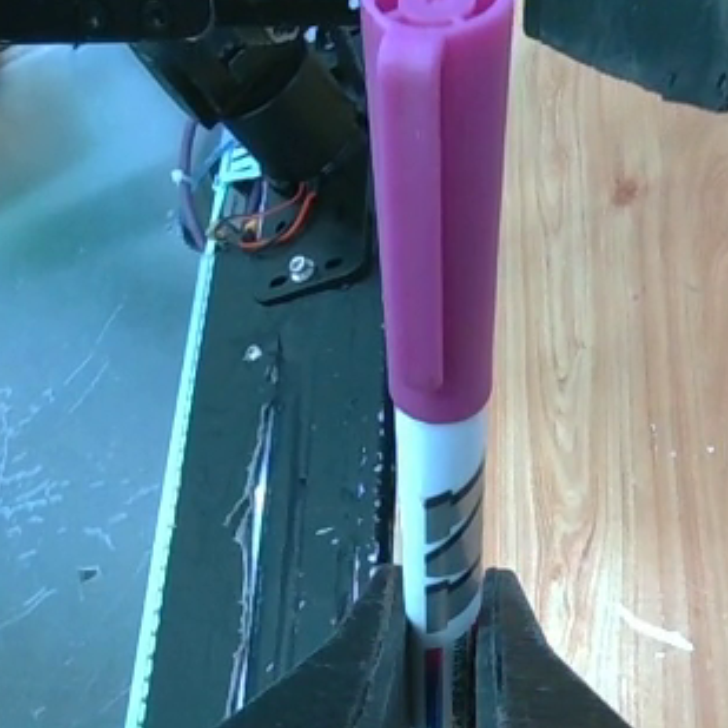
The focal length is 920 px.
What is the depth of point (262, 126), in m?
0.472
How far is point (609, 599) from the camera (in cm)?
34.5
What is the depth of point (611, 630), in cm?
34.0
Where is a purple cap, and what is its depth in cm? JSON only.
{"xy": [437, 12], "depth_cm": 7.0}
